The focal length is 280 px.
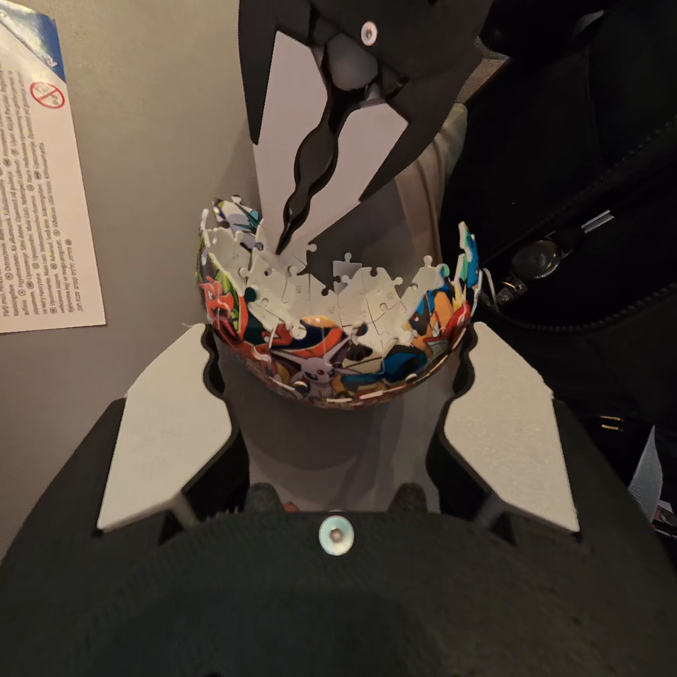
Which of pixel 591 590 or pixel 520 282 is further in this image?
pixel 520 282

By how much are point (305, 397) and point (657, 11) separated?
30.4cm

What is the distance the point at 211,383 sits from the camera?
9.2 cm

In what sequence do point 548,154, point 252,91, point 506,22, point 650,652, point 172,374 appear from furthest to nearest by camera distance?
point 506,22, point 548,154, point 252,91, point 172,374, point 650,652

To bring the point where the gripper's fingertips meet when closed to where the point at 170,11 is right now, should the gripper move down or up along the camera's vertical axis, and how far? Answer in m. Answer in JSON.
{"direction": "up", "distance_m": 0.176}

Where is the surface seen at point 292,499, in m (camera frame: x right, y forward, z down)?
(-0.033, 0.201, 0.114)

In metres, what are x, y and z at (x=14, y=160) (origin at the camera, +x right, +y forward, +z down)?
(-0.149, 0.131, -0.082)

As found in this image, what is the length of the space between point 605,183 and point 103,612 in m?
0.280

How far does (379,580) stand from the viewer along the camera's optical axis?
0.144ft

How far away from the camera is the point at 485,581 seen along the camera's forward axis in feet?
0.143

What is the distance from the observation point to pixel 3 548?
13.0 cm

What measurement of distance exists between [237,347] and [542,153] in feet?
0.852

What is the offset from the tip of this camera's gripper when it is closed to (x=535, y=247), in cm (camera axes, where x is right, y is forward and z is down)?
(14.5, 6.6, -5.7)

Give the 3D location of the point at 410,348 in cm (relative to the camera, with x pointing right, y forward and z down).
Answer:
(2.7, 10.7, 0.4)

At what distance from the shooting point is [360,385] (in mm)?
111

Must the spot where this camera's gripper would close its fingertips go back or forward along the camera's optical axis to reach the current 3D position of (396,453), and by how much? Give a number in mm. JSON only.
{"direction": "forward", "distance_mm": 108}

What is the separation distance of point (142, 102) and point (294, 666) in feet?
0.763

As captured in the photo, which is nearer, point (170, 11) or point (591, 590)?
point (591, 590)

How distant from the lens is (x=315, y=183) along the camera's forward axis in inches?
6.15

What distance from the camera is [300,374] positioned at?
0.108 meters

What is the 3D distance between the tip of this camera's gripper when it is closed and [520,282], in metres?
0.161

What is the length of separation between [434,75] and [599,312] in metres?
0.179

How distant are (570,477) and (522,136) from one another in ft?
0.906

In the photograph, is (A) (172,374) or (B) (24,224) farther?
(B) (24,224)

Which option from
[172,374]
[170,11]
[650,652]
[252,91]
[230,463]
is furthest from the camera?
[170,11]

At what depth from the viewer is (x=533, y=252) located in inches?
8.27

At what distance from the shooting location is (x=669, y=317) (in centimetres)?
16.6
